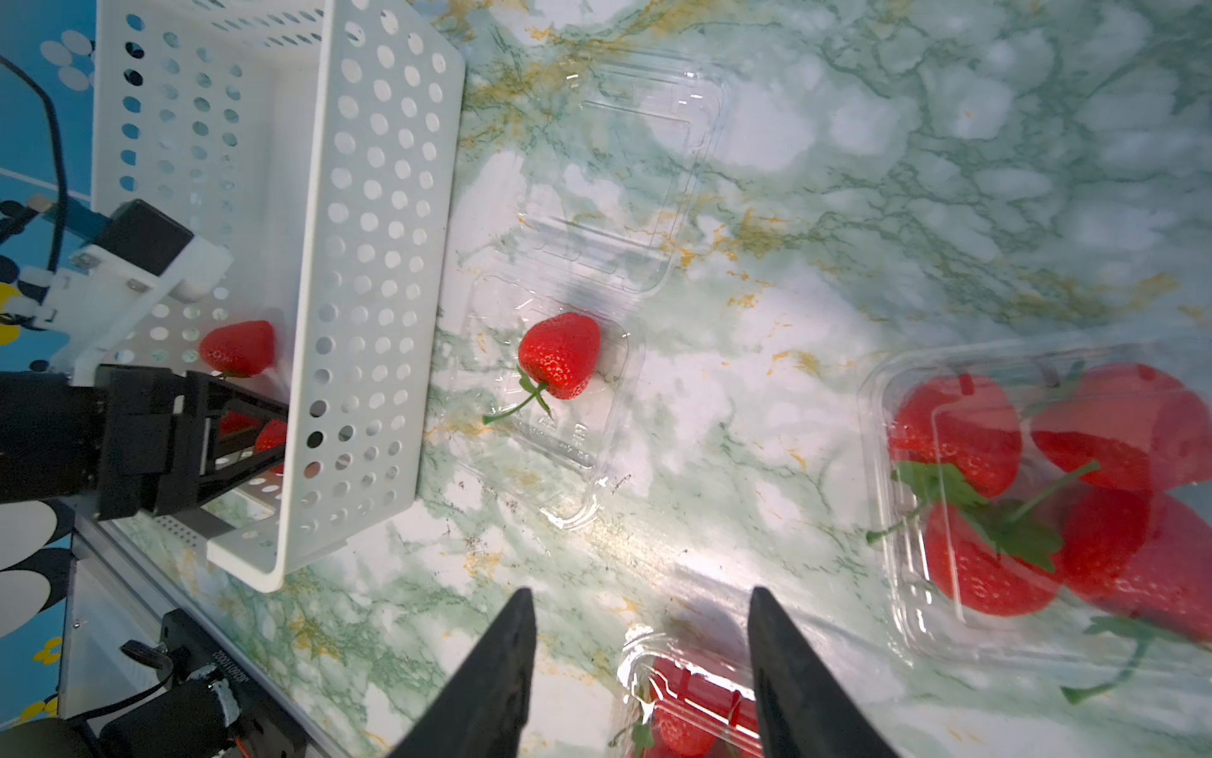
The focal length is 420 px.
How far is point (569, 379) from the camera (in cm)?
20.4
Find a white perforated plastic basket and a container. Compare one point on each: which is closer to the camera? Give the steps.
White perforated plastic basket: at (279, 127), depth ≈ 32.3 cm
Container: at (1041, 412), depth ≈ 14.5 cm
Depths: 14.5 < 32.3
Answer: container
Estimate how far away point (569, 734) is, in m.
0.24
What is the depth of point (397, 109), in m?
0.21
